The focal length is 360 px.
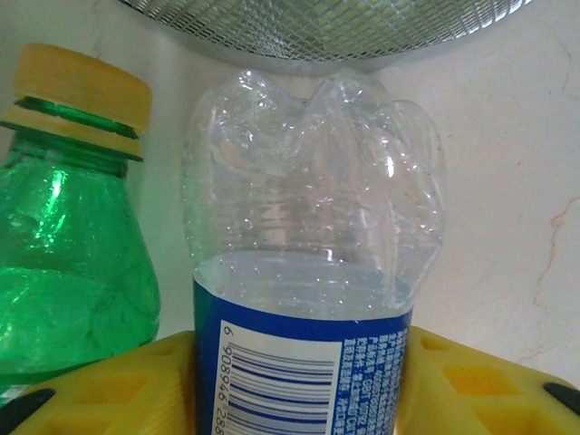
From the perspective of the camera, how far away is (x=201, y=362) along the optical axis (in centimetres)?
7.6

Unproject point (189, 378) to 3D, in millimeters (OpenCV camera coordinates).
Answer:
(-21, 34, 74)

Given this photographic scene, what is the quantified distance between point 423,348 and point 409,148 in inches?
2.63

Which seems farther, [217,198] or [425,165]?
[425,165]

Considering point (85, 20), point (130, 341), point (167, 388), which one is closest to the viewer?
point (167, 388)

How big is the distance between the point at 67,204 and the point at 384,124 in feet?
0.31

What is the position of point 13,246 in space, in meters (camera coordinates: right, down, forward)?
(-0.061, 0.007, 0.078)

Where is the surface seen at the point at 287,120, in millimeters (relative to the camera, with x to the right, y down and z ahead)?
(-1, -28, 104)

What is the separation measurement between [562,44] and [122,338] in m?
0.16

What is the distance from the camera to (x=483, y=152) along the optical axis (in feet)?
0.39

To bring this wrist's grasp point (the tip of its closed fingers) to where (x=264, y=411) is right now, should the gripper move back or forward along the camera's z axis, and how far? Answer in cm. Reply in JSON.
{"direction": "back", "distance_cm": 2.4}

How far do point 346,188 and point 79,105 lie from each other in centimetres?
6.5

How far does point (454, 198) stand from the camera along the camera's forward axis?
0.388ft

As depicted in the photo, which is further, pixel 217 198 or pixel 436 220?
pixel 436 220

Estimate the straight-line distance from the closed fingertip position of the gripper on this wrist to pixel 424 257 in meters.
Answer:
0.06

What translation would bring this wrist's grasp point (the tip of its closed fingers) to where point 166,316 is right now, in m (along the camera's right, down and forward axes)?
(-0.044, 0.000, 0.029)

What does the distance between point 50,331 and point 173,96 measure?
78 mm

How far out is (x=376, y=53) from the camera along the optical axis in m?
0.11

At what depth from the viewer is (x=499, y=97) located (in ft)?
0.38

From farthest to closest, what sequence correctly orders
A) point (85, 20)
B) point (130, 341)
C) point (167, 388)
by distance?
point (85, 20) → point (130, 341) → point (167, 388)

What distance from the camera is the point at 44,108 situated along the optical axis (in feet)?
0.26

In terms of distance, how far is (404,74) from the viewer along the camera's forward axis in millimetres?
116

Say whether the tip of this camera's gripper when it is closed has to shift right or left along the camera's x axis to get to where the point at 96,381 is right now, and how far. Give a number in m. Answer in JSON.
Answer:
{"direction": "left", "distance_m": 0.038}

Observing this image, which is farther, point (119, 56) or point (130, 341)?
point (119, 56)

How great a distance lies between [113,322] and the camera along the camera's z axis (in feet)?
0.27

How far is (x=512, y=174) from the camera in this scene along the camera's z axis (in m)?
0.12

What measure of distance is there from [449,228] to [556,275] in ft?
0.13
